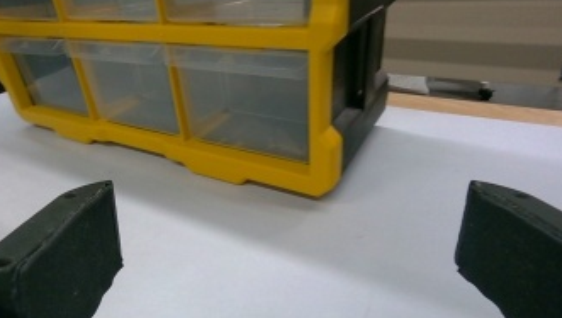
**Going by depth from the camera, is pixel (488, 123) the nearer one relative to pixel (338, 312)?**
no

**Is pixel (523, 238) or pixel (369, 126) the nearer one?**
pixel (523, 238)

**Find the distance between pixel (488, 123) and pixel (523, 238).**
329 millimeters

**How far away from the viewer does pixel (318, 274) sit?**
207 millimeters

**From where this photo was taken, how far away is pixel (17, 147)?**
370 millimeters

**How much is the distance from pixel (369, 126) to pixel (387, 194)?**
66 millimeters

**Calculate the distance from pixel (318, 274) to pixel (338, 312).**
26 millimeters

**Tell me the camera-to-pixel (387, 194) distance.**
272 millimeters

